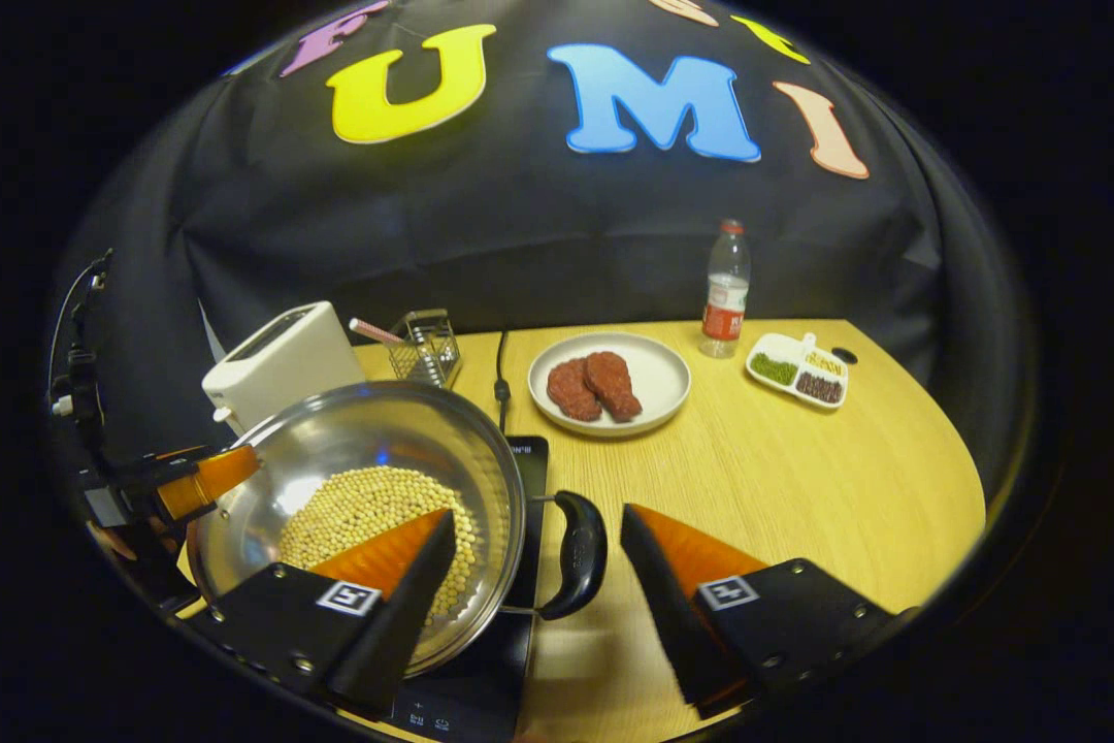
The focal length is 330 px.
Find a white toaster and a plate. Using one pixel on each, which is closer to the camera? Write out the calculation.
White toaster: at (294, 359), depth ≈ 29.4 cm
Plate: at (660, 373), depth ≈ 41.5 cm
Compare the depths: 29.4 < 41.5
Answer: white toaster
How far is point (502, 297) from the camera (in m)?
0.549
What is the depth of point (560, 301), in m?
0.551
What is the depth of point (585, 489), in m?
0.294
